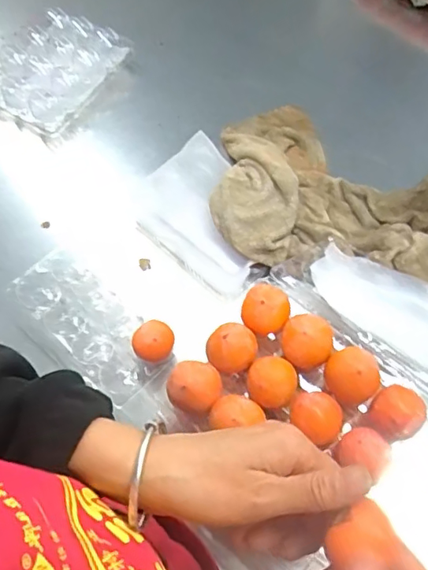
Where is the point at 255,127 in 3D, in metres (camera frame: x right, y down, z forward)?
(0.059, -0.221, 0.745)

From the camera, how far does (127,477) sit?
298 millimetres

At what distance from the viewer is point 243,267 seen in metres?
0.630

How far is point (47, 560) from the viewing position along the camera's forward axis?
0.703ft

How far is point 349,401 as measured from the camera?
1.414 ft

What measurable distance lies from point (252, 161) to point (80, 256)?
0.246m

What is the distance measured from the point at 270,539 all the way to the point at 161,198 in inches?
17.66

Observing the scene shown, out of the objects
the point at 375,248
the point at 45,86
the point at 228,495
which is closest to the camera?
the point at 228,495

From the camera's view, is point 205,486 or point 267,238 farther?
point 267,238

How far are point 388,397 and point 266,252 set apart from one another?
24.2 cm

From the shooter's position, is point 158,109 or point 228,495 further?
point 158,109

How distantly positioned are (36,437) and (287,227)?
1.298 ft

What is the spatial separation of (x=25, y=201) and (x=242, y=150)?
0.959 feet

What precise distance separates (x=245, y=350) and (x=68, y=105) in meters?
0.490

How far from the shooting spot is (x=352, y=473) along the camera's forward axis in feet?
0.952

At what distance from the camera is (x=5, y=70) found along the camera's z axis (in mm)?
762

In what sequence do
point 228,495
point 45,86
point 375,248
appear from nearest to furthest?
point 228,495, point 375,248, point 45,86

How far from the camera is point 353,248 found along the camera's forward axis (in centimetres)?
61.2

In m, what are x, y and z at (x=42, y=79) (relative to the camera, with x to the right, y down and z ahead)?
(-0.239, -0.287, 0.748)

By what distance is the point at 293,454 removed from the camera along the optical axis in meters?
0.305

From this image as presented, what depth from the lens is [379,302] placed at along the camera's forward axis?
55.0 centimetres

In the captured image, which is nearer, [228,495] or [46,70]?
[228,495]

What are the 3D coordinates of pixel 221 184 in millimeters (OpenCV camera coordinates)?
(10, -123, 650)
